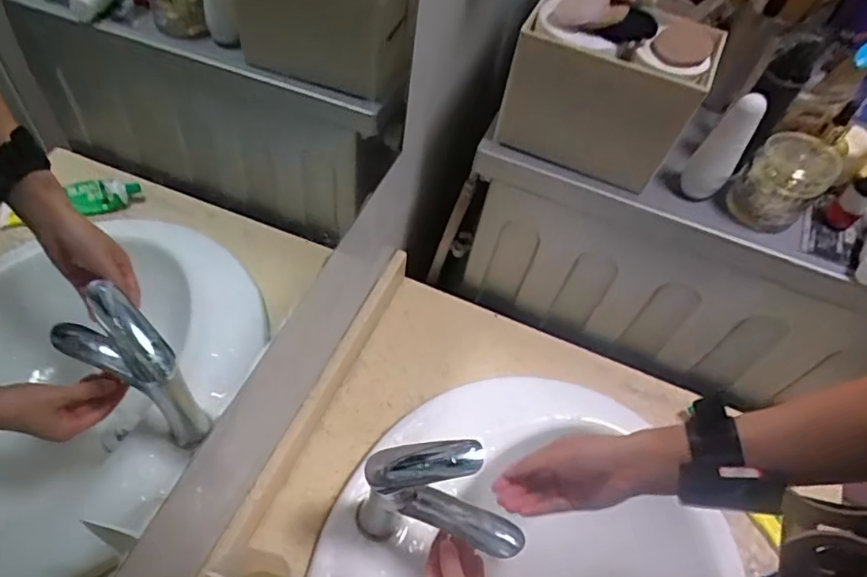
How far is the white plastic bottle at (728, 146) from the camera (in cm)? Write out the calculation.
Edges: (764, 96), (685, 197)
True size ≈ 12.9 cm
Size in pixels = √((764 − 685)² + (197 − 96)²) = 128 px
Focal length ≈ 570 px
Depth = focal length × true size ÷ size in pixels = 570 × 12.9 ÷ 128 = 57.4 cm
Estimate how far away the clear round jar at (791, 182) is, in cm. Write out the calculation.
Edges: (820, 138), (743, 226)
True size ≈ 12.2 cm
Size in pixels = √((820 − 743)² + (226 − 138)²) = 117 px
Depth = focal length × true size ÷ size in pixels = 570 × 12.2 ÷ 117 = 59.4 cm
